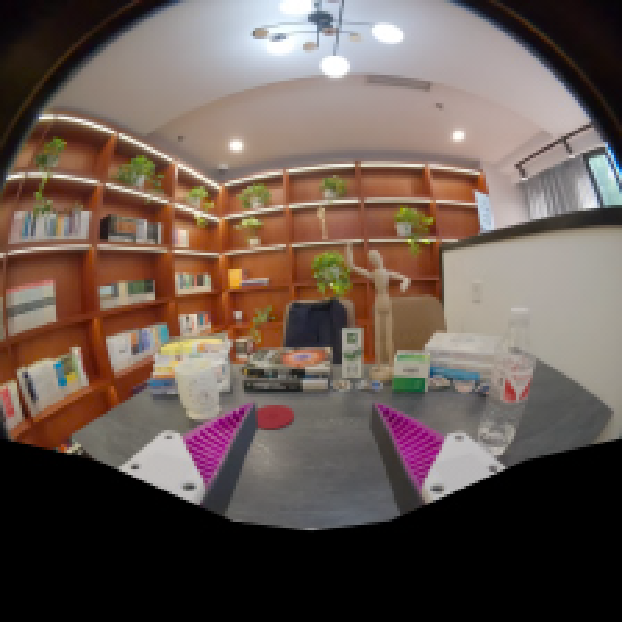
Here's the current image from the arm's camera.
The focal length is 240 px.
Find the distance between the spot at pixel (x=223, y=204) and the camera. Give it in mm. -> approximately 2513 mm
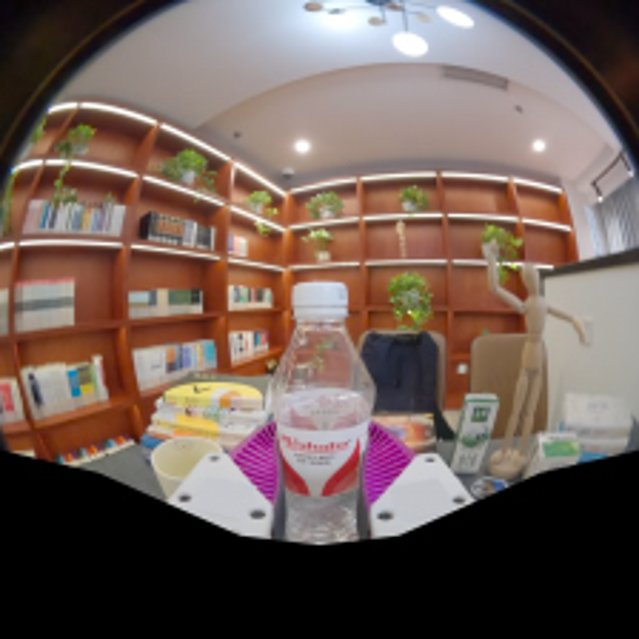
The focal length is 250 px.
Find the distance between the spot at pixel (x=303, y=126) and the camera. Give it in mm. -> approximately 1556 mm
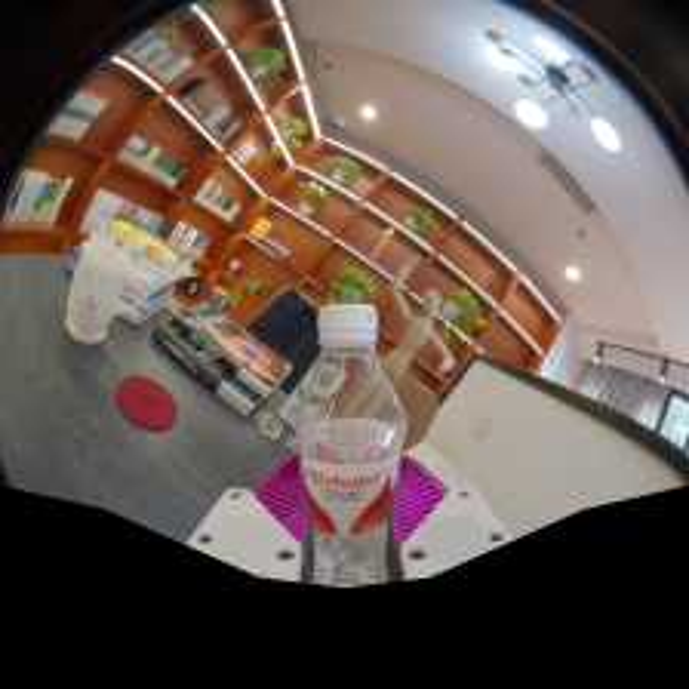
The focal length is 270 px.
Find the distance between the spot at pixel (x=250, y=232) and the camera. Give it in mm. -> approximately 2277 mm
